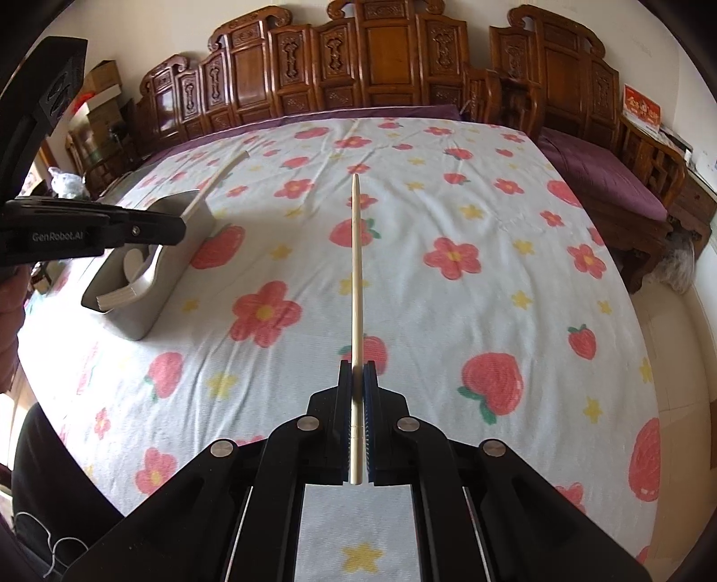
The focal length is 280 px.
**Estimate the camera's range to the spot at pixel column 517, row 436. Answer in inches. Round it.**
6 in

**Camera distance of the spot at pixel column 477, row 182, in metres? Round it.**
0.33 m

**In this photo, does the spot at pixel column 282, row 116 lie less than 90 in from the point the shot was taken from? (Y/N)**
Y

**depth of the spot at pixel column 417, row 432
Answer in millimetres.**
76 mm

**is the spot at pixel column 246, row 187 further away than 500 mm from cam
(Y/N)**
N

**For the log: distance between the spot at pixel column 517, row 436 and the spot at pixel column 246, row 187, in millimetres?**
468 mm

